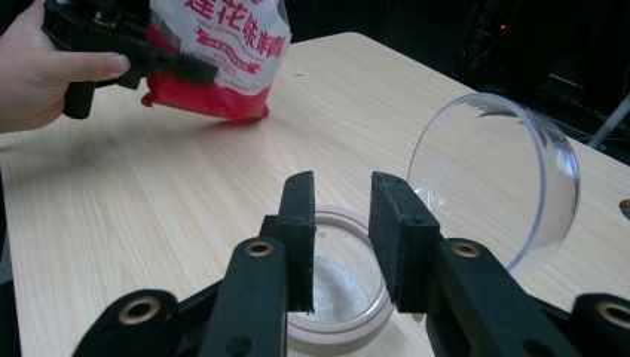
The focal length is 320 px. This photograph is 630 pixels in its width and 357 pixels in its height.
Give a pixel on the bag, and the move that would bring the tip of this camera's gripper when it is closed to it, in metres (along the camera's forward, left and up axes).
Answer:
(223, 51), offset (0.202, 0.098, 0.130)

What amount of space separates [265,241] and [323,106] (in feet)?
1.290

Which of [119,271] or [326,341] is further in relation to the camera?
[119,271]

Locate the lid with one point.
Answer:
(494, 182)

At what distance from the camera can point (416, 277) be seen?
0.079 m

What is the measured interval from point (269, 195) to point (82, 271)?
164 millimetres

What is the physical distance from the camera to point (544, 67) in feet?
4.470

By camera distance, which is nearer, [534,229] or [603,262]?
[534,229]

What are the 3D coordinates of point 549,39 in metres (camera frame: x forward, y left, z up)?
(1.357, -0.993, 0.587)

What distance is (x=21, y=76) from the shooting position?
0.246 metres

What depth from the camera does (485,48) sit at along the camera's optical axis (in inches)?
68.49

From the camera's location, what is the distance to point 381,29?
150.7 cm

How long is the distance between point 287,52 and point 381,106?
21.5 centimetres

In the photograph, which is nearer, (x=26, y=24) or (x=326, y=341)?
(x=326, y=341)

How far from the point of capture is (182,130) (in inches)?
15.34

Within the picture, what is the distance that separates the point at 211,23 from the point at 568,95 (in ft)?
6.810

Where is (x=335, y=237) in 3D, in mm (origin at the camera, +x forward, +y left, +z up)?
(188, -12, -34)

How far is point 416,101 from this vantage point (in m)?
0.474

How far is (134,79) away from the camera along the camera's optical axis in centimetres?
29.2
